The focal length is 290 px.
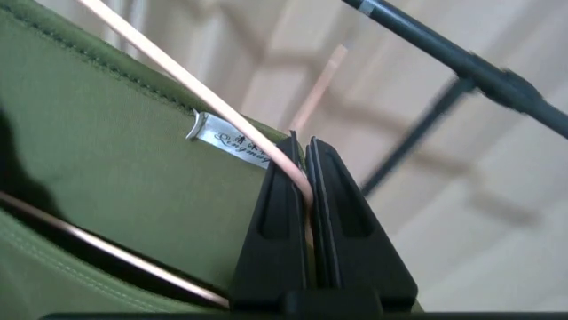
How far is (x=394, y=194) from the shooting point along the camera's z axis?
2.121 ft

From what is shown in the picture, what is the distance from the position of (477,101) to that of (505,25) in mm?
123

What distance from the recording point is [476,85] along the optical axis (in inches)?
11.76

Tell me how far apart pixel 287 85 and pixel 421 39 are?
0.951 feet

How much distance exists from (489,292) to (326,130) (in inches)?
24.27

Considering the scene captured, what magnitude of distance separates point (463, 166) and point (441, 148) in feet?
0.205

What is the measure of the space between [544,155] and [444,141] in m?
0.169

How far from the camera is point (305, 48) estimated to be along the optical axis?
0.499 m

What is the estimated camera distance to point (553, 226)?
23.23 inches

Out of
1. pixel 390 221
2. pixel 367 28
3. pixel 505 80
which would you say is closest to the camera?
pixel 505 80

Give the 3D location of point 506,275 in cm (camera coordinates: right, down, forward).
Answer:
(54.7, 27.4, 70.3)

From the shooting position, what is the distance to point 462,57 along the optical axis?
291 millimetres

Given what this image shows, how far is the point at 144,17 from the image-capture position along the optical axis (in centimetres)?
53.9

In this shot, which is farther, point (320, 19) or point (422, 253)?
point (422, 253)

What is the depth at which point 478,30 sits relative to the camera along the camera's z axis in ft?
1.391

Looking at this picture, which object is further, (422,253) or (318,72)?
(422,253)

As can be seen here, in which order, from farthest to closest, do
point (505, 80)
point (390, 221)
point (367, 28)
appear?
1. point (390, 221)
2. point (367, 28)
3. point (505, 80)

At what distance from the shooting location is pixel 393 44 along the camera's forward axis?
1.508ft

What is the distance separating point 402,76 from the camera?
1.605 ft

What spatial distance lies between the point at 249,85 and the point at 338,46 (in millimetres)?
182

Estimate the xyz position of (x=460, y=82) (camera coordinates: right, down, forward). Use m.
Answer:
(0.189, -0.085, 0.305)

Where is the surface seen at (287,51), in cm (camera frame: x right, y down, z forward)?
(0.9, -19.4, 50.8)
